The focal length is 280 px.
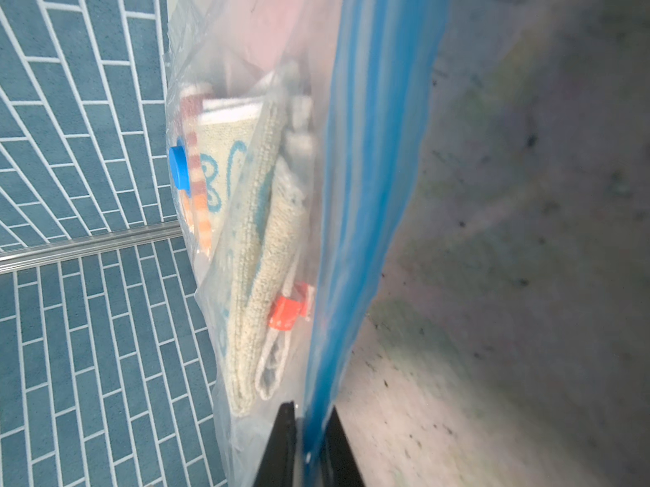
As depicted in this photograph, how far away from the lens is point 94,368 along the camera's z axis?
56.2cm

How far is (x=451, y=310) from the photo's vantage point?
3.35 inches

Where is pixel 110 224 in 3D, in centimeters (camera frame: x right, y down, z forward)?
(-55.8, -4.5, 68.7)

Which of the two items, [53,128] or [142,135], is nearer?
[53,128]

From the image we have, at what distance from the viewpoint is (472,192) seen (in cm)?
7.4

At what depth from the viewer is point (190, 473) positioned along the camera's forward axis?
0.563m

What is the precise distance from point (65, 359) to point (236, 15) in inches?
28.62

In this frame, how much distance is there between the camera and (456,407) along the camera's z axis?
91mm

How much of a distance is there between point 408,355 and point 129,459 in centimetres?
71.4

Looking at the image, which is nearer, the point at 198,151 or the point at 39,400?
the point at 198,151

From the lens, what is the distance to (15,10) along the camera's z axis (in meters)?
0.306

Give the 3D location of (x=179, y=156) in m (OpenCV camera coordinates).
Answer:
(-0.104, -0.058, 0.194)

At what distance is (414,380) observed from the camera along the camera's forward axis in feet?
0.341

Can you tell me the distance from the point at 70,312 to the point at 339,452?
778 millimetres

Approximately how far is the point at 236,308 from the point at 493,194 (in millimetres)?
110

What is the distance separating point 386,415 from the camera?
123 millimetres

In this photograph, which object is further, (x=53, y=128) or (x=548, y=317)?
(x=53, y=128)
